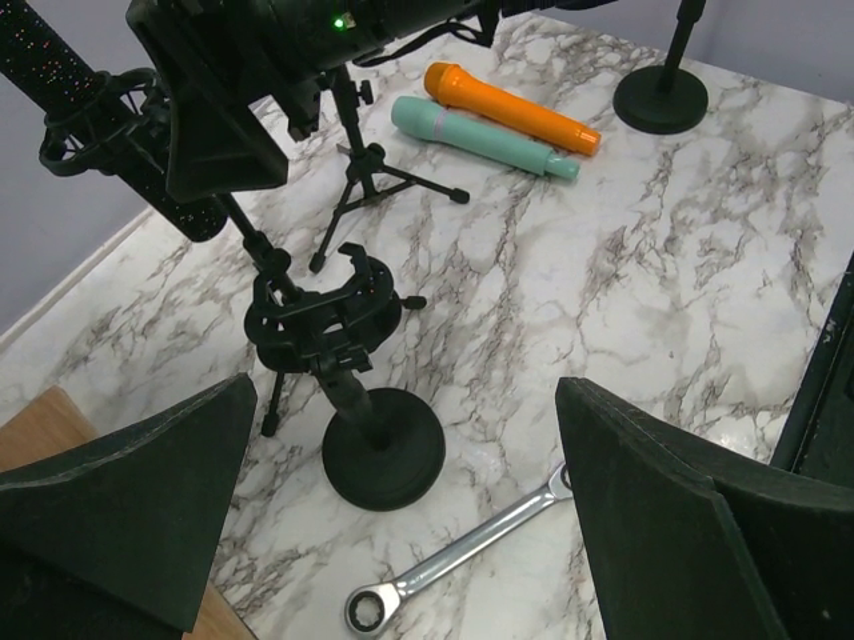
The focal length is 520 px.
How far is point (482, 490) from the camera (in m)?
0.45
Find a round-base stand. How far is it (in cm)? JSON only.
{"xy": [387, 479], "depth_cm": 44.6}
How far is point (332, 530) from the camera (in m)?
0.45
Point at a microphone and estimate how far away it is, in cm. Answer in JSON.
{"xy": [416, 116], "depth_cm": 62.4}
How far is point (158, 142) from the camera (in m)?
0.34
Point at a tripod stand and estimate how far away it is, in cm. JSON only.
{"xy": [366, 159], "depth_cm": 54.8}
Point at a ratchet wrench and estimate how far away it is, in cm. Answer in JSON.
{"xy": [371, 606], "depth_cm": 41.1}
